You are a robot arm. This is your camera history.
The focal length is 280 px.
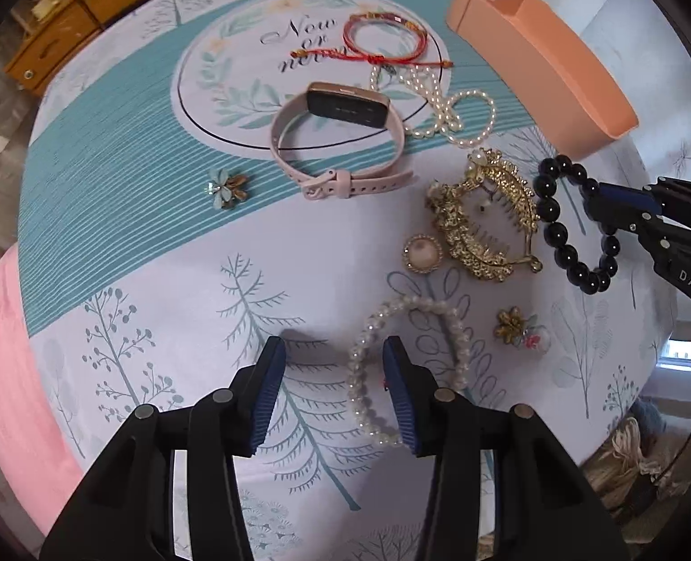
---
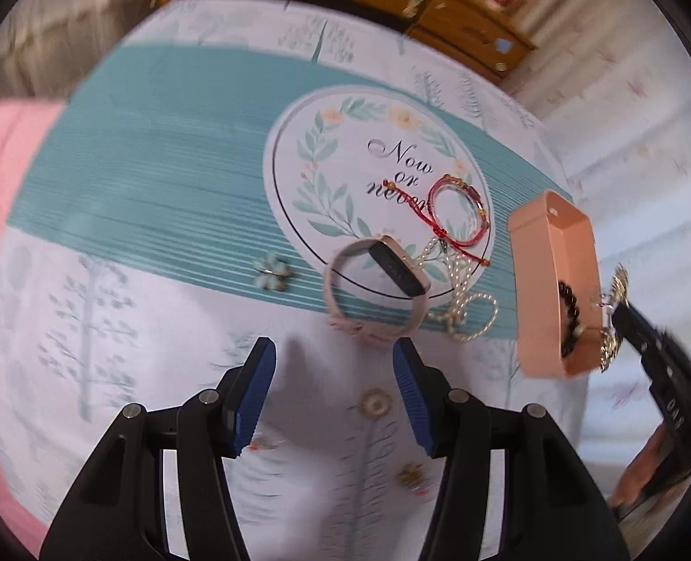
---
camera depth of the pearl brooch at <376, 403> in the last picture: 0.16 meters
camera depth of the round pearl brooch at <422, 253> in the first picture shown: 0.13 meters
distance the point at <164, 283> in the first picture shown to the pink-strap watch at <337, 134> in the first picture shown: 0.13 meters
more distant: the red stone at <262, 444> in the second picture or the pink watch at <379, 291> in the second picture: The pink watch
